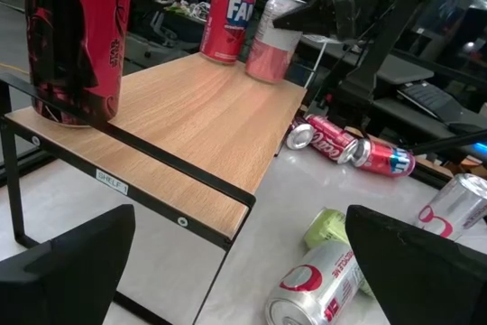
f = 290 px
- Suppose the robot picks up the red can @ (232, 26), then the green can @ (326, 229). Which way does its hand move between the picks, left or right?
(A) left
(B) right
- (B) right
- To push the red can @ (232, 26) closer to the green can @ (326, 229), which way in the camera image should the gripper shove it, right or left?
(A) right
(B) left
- (A) right
